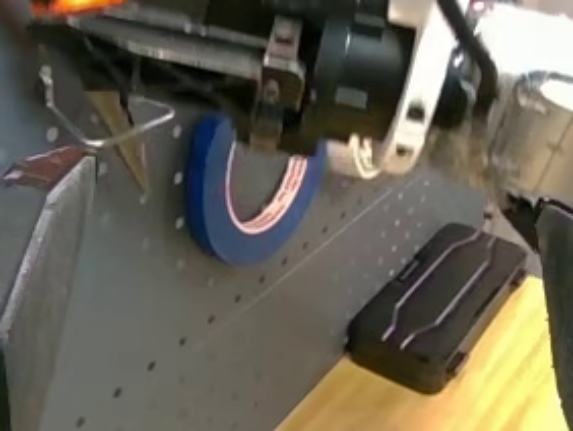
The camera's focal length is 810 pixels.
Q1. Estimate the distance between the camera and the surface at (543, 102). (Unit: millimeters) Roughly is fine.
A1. about 271 millimeters

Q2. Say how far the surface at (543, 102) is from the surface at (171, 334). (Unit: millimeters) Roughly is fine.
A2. about 207 millimeters

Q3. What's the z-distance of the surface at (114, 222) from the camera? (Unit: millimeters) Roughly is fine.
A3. about 338 millimeters

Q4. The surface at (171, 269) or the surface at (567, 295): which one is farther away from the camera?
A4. the surface at (171, 269)

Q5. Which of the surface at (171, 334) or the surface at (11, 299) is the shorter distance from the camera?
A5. the surface at (11, 299)

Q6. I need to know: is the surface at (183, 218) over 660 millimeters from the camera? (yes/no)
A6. no

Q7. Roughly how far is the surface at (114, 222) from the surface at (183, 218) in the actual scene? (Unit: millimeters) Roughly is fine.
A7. about 46 millimeters

